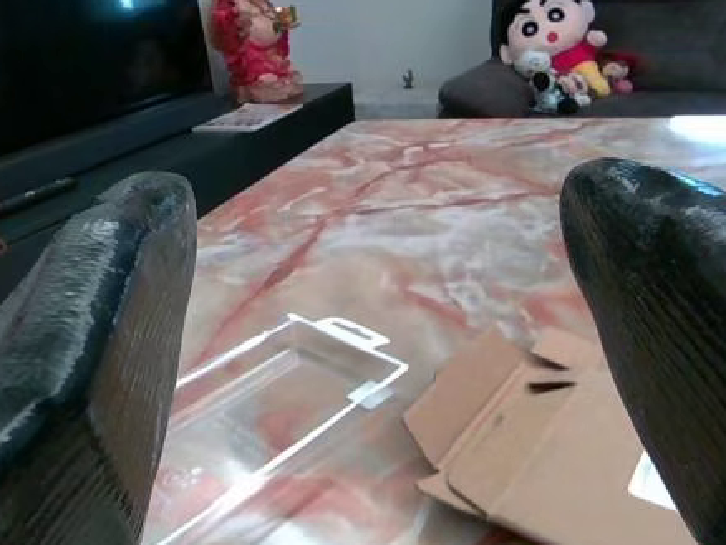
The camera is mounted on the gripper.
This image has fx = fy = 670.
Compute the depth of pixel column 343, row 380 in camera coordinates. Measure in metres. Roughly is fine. I'd say 0.40 metres.
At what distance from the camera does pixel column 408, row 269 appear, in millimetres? I'd estimate 526 millimetres.
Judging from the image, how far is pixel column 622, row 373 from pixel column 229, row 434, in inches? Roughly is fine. approx 12 inches
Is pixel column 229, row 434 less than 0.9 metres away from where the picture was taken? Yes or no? yes
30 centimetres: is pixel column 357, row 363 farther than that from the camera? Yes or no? yes
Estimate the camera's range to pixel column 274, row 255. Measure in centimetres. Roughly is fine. Depth: 57 centimetres.
